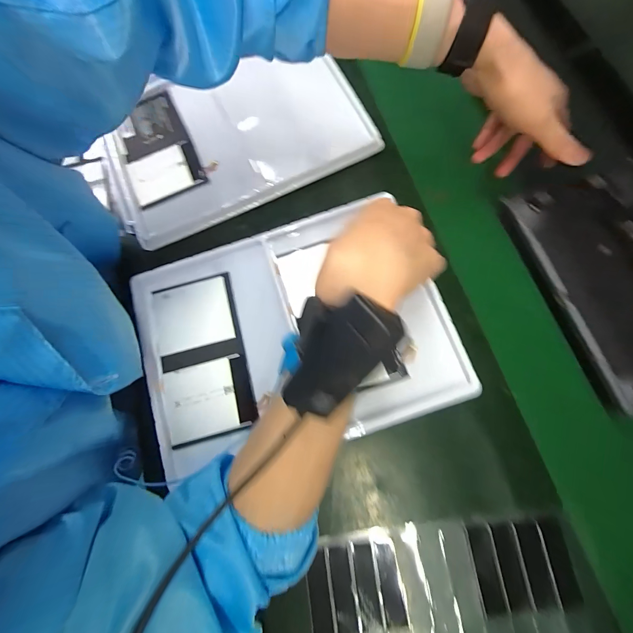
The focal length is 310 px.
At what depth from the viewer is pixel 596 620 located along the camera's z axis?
26.7 cm

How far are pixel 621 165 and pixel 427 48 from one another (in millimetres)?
290

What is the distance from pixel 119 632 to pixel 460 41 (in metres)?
0.457

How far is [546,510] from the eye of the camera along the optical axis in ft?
0.934

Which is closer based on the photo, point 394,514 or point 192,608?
point 192,608

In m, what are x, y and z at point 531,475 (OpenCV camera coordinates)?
(0.205, 0.153, 0.296)

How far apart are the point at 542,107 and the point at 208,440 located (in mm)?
439

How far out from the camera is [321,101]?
408 millimetres

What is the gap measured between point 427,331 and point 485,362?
0.258 ft

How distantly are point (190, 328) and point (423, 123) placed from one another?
421mm

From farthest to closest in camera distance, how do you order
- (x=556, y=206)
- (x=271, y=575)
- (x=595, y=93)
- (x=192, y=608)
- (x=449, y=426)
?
1. (x=595, y=93)
2. (x=556, y=206)
3. (x=449, y=426)
4. (x=271, y=575)
5. (x=192, y=608)

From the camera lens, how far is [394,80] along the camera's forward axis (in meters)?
0.425

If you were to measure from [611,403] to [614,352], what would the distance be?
5.4cm

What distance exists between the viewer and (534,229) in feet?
1.168

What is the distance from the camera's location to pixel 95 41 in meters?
0.188

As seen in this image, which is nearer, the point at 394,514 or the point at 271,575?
the point at 271,575

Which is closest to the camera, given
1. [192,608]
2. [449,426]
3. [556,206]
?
[192,608]

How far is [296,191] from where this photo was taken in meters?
0.394

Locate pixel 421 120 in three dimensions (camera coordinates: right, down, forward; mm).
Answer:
(147, -274, 437)

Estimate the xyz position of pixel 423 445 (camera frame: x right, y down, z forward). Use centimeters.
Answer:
(11.0, 13.3, 31.9)

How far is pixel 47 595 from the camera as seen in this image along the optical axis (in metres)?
0.162

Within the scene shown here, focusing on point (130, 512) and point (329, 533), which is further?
point (329, 533)

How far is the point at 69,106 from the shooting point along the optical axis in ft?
0.705
